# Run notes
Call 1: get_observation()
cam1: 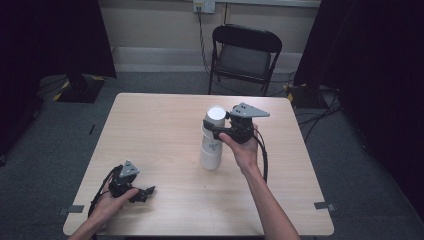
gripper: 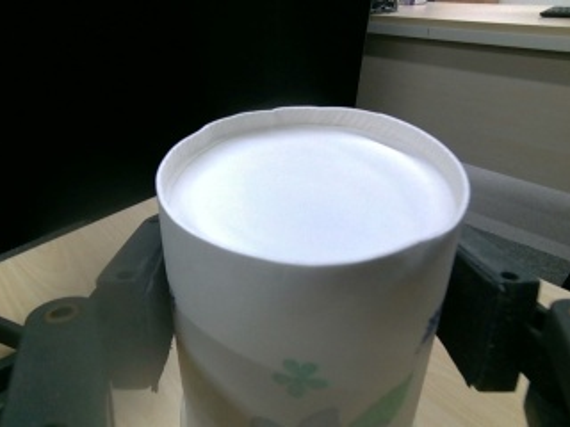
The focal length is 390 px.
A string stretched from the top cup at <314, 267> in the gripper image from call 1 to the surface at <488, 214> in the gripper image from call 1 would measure 174 cm.
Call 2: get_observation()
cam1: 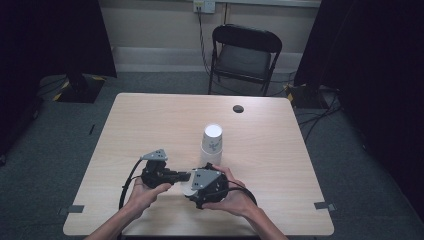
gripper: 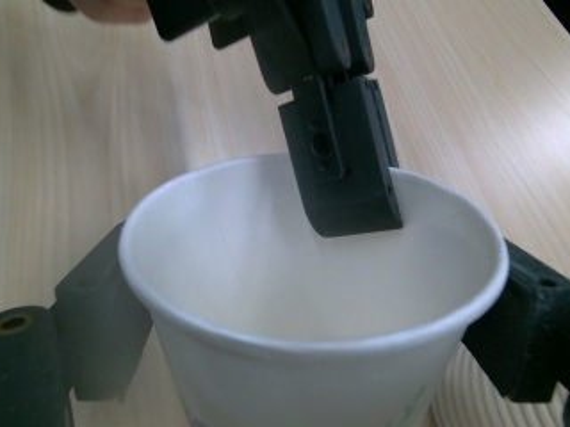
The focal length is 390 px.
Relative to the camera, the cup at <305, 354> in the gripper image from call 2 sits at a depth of 5 cm.
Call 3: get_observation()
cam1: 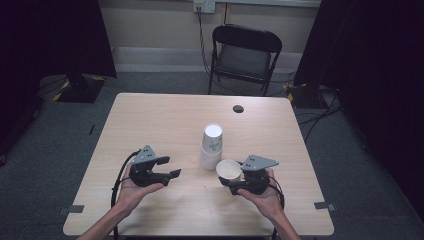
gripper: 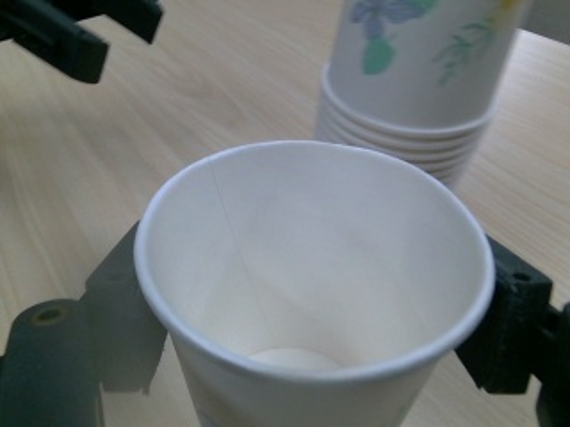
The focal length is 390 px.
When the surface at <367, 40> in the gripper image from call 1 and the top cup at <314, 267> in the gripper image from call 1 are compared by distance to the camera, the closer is the top cup at <314, 267> in the gripper image from call 1.
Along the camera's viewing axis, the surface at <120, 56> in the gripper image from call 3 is 39 cm out.
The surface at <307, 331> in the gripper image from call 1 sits 6 cm from the camera.
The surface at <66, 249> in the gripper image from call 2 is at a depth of 16 cm.
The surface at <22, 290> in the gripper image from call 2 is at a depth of 14 cm.
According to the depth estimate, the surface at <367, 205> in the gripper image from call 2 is 9 cm from the camera.
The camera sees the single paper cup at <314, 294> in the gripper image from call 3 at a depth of 11 cm.
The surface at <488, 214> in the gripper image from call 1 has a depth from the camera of 160 cm.
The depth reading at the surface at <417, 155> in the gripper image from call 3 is 15 cm.
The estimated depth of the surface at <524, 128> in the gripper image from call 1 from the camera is 135 cm.
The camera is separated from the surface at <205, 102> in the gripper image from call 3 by 33 cm.
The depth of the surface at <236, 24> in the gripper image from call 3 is 44 cm.
